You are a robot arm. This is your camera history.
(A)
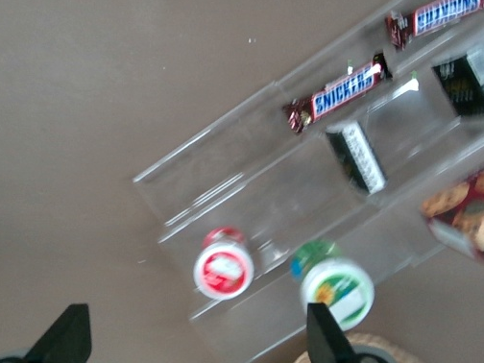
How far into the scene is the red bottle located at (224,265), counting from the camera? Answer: That's 36.1 centimeters.
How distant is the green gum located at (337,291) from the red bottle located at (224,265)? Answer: About 11.0 centimeters.
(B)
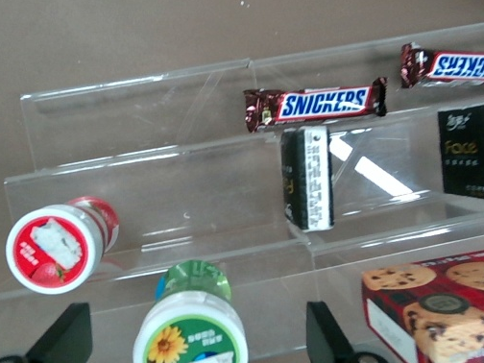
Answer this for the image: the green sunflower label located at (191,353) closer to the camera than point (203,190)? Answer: yes
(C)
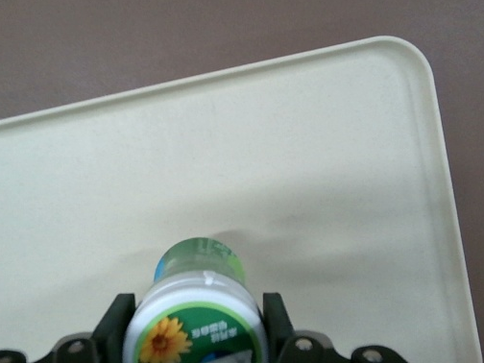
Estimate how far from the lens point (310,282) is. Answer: Approximately 26.8 centimeters.
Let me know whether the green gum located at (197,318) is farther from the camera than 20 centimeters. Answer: no
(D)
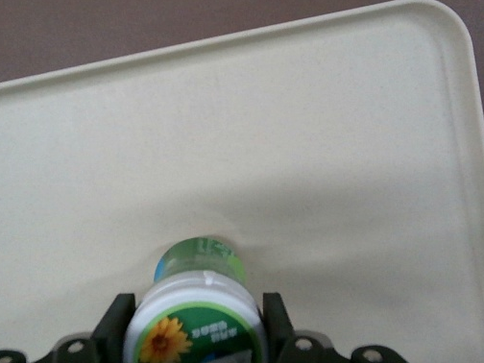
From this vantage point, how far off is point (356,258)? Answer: It's about 23.4 centimeters away.
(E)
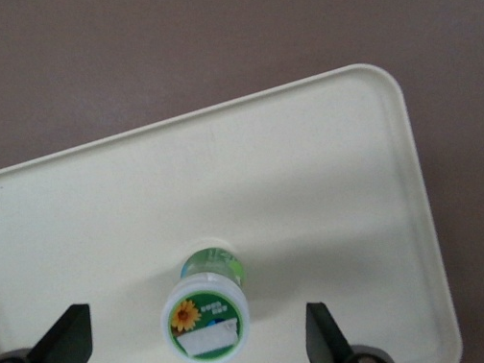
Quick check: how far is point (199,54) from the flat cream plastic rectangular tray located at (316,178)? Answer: Somewhere around 13.6 centimeters.
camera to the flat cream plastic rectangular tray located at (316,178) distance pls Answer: That's 29.9 centimeters.
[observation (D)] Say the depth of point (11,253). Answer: About 21.4 centimeters from the camera.
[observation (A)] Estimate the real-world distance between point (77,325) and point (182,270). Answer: About 42.3 centimeters.
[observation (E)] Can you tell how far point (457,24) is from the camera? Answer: 29.2 centimeters or so.
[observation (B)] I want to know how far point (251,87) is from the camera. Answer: Its depth is about 40.1 centimeters.
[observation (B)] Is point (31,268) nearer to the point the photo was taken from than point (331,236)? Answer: yes
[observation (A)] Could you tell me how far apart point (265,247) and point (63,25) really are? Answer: approx 41.5 centimeters
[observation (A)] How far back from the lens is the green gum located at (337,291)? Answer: Depth: 30.5 centimeters.
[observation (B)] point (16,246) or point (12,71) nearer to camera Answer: Point (16,246), by the look of it.
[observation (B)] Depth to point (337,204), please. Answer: Roughly 40.5 centimeters.
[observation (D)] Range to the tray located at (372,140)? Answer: Depth: 22.9 centimeters.
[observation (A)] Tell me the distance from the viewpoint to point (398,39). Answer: Roughly 47.4 centimeters.
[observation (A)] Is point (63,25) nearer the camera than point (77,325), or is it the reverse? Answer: Point (77,325) is the nearer one.
